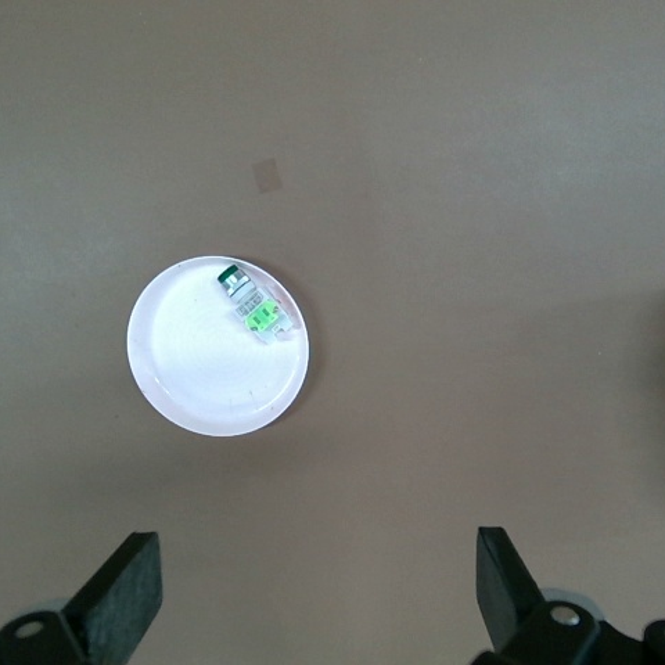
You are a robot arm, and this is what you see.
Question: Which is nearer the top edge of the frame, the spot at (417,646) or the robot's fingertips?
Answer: the robot's fingertips

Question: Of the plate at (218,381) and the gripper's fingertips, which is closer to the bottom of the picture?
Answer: the gripper's fingertips

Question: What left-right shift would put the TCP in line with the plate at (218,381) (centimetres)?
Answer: left 13.5

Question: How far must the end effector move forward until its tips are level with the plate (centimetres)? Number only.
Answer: 39.6

